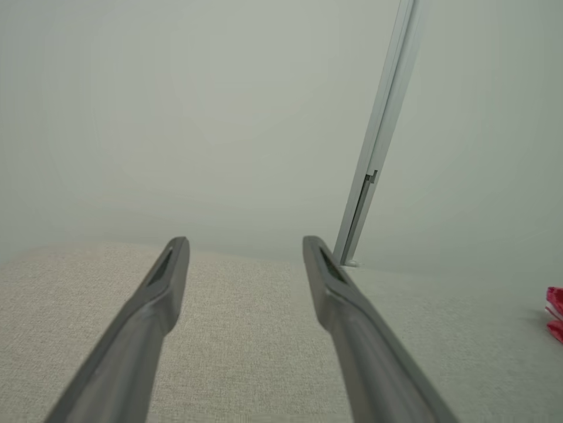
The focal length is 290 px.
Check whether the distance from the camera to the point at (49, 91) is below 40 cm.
No.
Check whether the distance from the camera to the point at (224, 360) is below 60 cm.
Yes.
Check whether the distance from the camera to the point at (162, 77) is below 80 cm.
Yes.
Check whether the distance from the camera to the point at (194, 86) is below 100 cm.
Yes.
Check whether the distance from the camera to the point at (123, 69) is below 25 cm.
No.
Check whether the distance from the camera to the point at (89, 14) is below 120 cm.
Yes.
